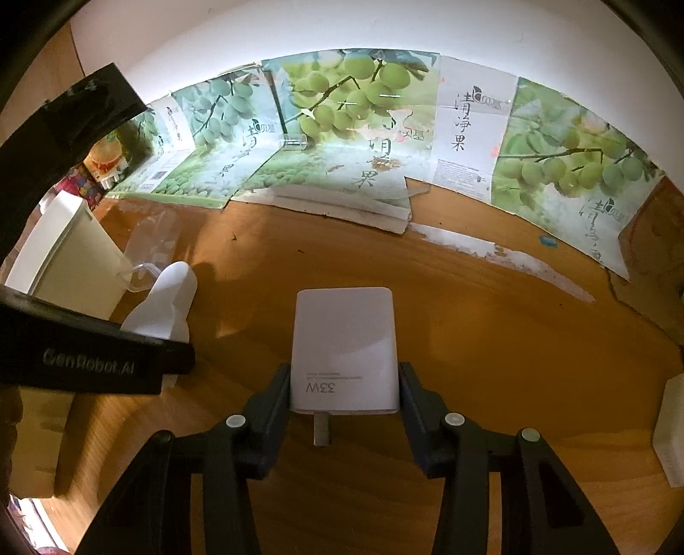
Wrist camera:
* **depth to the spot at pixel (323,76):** 0.16 m.
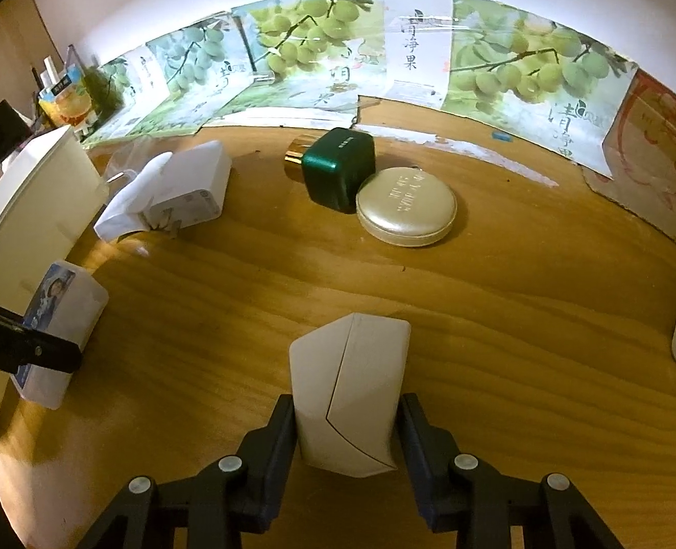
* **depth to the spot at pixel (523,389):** 0.12 m.
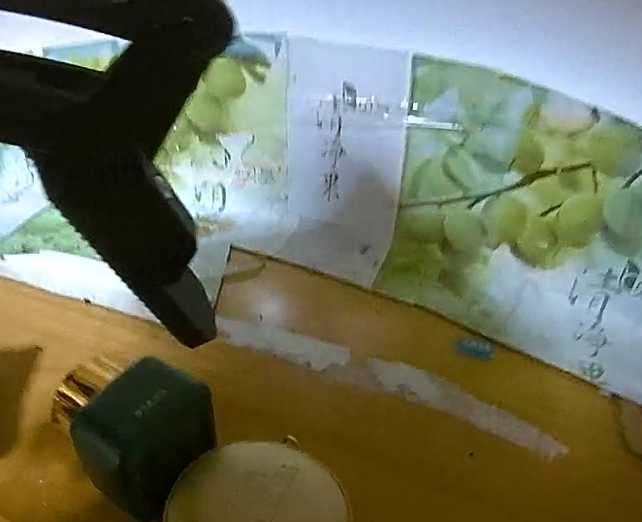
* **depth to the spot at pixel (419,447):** 0.17 m.
